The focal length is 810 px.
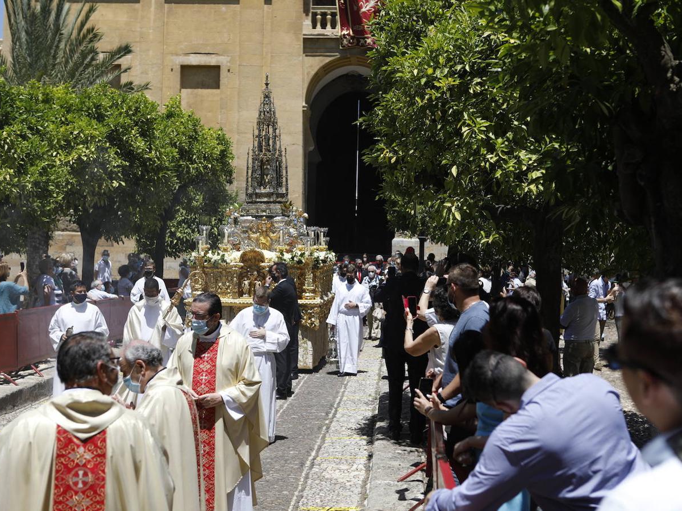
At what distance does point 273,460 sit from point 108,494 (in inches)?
217

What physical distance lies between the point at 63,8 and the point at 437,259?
17550 millimetres

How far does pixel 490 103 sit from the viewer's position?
31.6ft

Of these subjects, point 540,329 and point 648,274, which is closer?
point 540,329

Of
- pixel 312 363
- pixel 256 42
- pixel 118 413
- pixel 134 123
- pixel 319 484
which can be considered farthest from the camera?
pixel 256 42

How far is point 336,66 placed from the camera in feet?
115

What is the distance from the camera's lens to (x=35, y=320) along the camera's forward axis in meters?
13.7

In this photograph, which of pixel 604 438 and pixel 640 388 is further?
pixel 604 438

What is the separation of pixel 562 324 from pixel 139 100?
19435 millimetres

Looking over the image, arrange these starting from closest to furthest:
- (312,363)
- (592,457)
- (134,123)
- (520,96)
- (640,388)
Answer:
(640,388) < (592,457) < (520,96) < (312,363) < (134,123)

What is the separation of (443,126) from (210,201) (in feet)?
78.3

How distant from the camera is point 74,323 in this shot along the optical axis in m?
10.2

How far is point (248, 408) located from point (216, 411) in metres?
0.24

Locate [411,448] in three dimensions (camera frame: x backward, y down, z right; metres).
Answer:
(-8.80, 2.09, 0.76)

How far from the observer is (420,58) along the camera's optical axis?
397 inches

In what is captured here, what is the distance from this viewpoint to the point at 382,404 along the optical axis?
11.9 meters

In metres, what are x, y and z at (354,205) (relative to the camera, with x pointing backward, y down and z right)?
(-46.15, -2.82, 0.79)

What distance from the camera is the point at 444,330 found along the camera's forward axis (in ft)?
23.2

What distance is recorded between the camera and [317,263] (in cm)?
1574

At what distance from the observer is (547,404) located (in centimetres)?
274

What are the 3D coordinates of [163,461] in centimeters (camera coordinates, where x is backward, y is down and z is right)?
(-381, 96, -83)

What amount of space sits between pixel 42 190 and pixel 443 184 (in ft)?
45.6

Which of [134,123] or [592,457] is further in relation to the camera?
[134,123]
